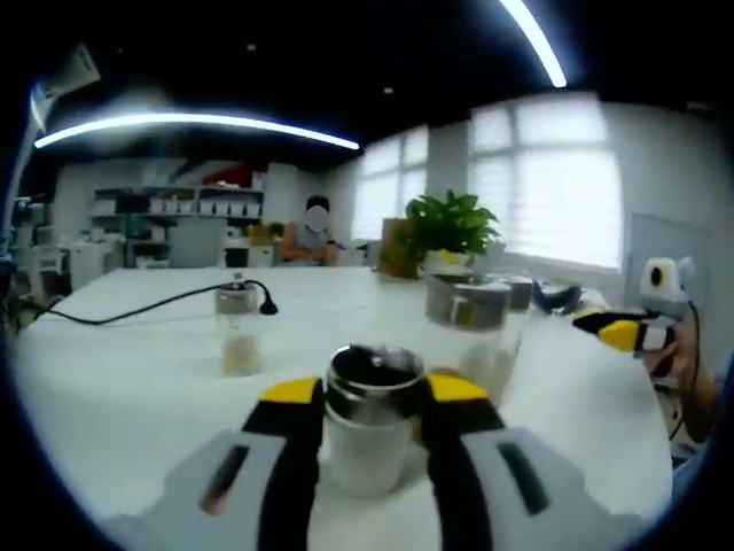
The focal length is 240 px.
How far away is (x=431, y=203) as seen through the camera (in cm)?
84.6

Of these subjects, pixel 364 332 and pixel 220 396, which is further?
pixel 364 332

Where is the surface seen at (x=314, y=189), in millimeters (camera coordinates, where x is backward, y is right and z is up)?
(-5298, -1393, 1946)

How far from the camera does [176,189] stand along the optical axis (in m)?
3.37

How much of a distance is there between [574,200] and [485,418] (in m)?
2.40

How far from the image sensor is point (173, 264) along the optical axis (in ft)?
4.21

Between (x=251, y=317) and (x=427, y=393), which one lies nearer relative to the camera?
(x=427, y=393)

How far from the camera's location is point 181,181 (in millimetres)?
3442

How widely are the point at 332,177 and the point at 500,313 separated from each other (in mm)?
5656

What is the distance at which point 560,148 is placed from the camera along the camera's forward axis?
154.5cm

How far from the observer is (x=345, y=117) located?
10.620ft

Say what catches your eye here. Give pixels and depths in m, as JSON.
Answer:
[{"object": "shiny metal lid", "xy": [369, 416], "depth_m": 0.084}]

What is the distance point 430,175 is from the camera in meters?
2.93

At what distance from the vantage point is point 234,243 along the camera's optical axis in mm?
2613

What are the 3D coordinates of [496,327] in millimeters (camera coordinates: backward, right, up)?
(-122, 70, -32)

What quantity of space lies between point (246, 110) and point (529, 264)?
13.839 feet

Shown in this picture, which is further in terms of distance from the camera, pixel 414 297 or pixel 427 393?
pixel 414 297

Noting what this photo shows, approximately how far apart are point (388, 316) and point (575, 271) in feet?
6.70
